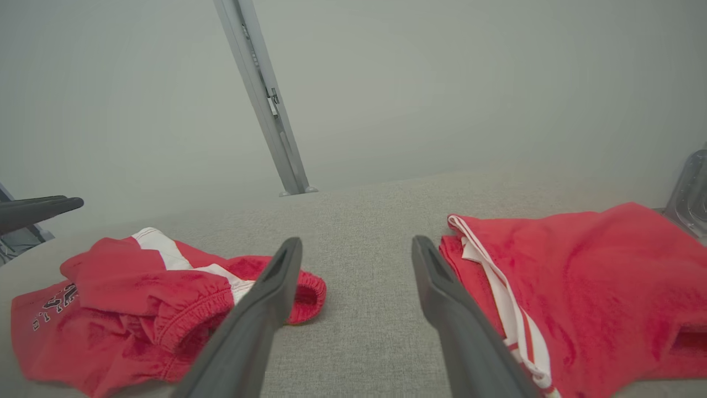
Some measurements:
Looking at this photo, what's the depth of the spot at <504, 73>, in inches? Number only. 21.9
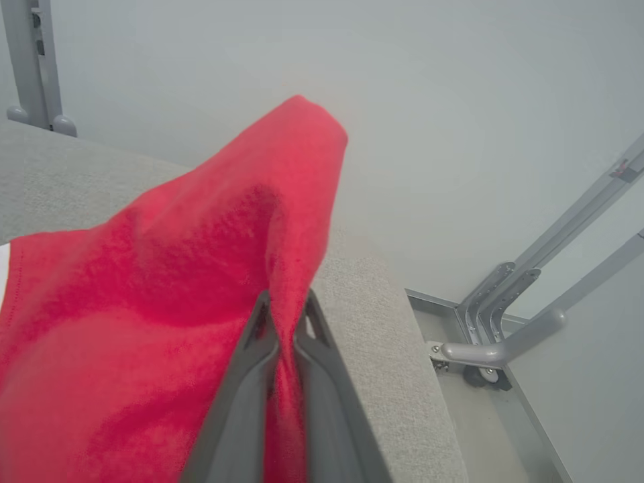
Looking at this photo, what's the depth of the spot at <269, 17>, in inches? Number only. 19.3
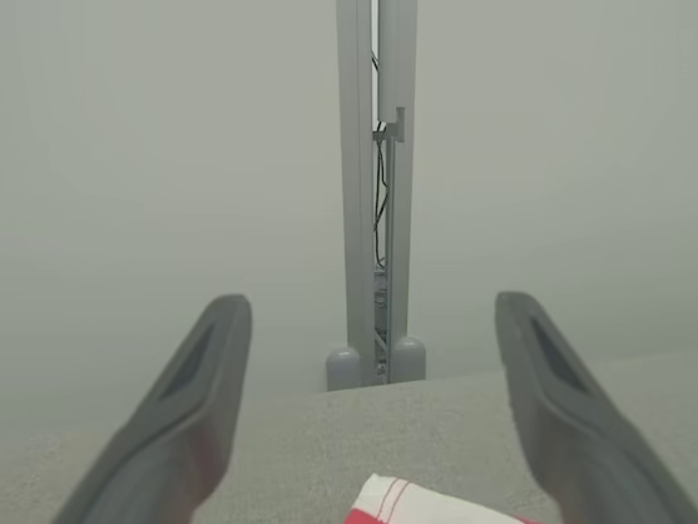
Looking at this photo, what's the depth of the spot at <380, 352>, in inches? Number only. 28.5
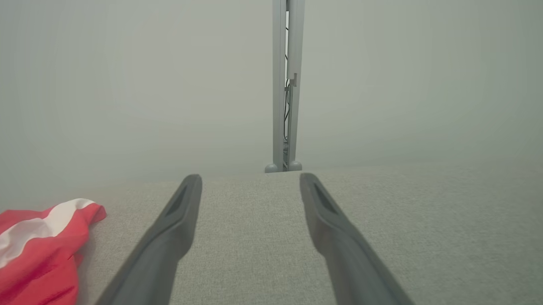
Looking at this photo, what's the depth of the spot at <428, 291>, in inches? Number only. 9.1
